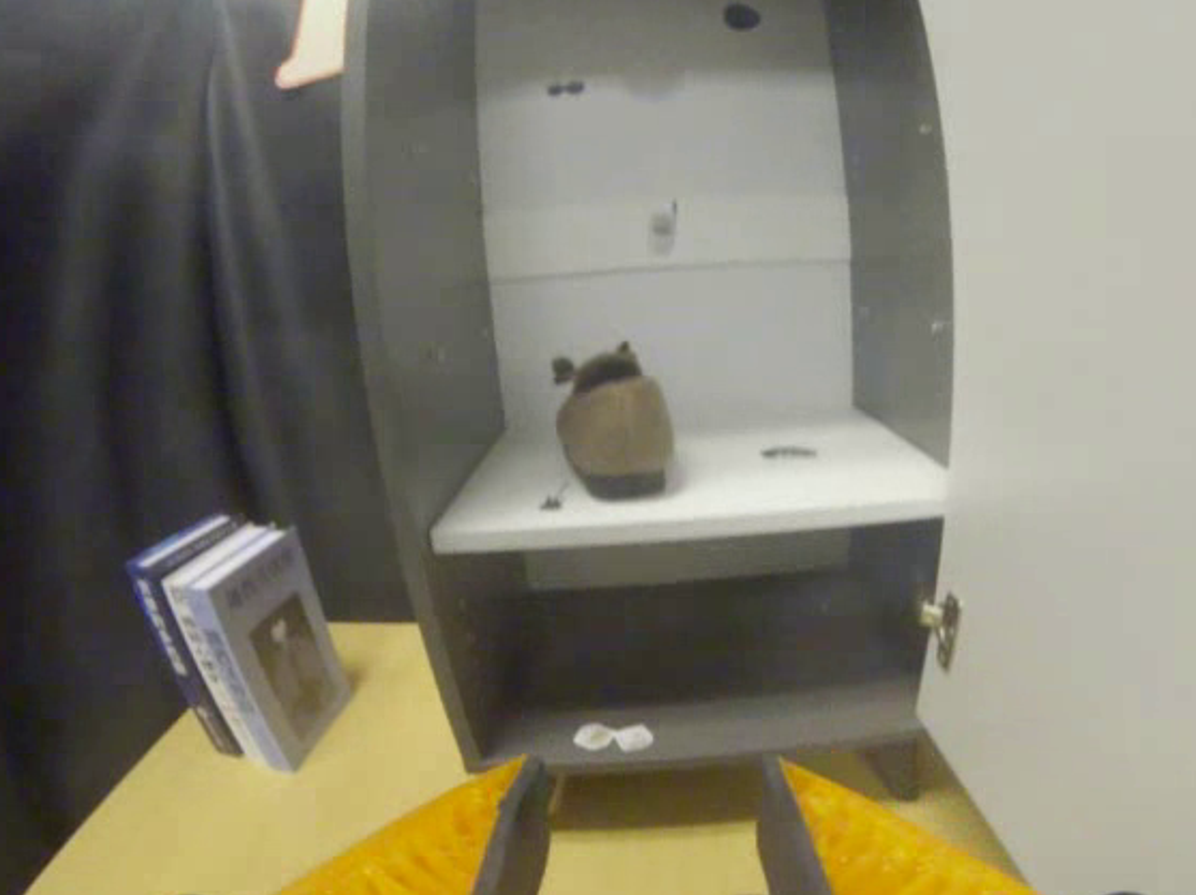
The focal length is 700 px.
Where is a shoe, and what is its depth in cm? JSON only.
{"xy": [617, 436], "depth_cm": 44.5}
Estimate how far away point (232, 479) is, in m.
0.852
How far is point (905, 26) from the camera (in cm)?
36.5
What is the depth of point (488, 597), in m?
0.561
